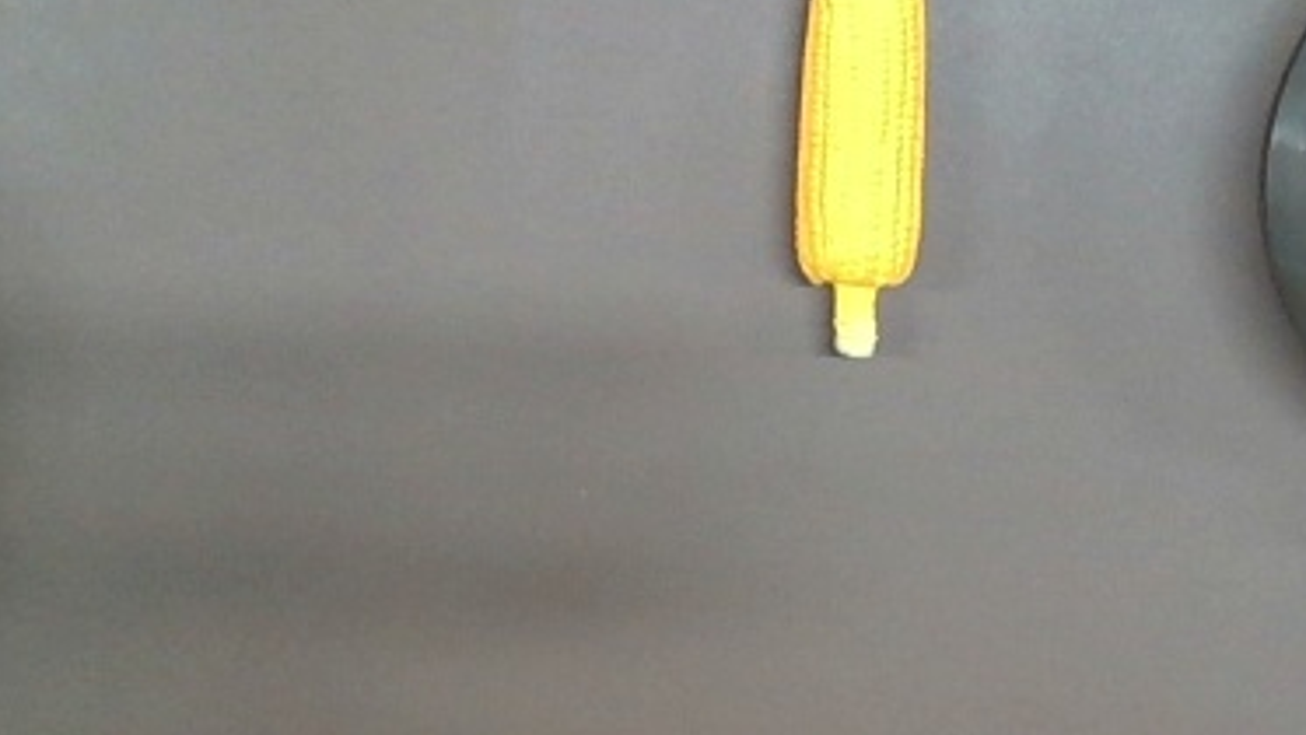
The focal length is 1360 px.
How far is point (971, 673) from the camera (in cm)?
62.7
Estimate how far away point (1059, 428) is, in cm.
59.7
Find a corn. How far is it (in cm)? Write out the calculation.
Pixel: (863, 138)
Opposite edges: (803, 82), (922, 82)
Apparent span = 922 - 803 = 119 px
True span: about 4.6 cm
Distance from the camera = focal length * true span / apparent span = 1360 * 4.6 / 119 = 52.6 cm
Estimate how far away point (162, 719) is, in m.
0.64
